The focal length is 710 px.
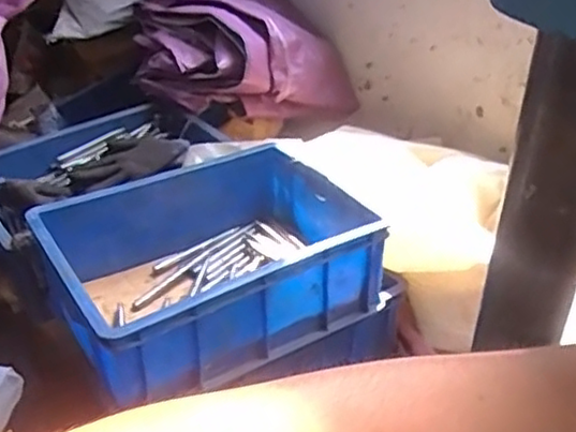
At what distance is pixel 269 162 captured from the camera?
3.462 ft

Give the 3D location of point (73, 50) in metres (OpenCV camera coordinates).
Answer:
(-0.452, -0.348, 1.476)

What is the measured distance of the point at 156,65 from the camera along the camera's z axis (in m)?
1.266

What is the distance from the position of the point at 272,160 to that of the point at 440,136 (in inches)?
15.57

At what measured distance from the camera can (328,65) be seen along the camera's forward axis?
4.505ft

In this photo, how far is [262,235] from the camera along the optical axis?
106.9 centimetres

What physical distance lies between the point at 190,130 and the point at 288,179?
227 millimetres

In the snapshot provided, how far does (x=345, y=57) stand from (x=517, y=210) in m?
0.990

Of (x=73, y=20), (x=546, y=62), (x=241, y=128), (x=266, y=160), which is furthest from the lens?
(x=73, y=20)

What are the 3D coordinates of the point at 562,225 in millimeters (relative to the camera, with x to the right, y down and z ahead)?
(186, 6, 481)

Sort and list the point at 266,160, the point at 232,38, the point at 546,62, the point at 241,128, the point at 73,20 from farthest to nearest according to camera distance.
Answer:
the point at 73,20 → the point at 241,128 → the point at 232,38 → the point at 266,160 → the point at 546,62

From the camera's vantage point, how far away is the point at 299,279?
859 millimetres

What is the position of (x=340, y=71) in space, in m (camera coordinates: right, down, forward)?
(0.106, -0.292, 1.421)

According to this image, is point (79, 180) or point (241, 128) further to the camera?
point (241, 128)

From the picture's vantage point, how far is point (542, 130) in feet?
1.468

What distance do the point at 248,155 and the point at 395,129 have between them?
41.9cm

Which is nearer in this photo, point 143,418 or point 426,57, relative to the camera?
point 143,418

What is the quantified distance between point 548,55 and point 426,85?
901 mm

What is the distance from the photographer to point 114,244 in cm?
100.4

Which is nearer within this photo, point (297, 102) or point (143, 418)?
point (143, 418)

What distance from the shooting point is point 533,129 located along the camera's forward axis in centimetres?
45.3

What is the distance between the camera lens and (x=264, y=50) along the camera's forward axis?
1.175 meters

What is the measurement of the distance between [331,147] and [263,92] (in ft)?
0.535
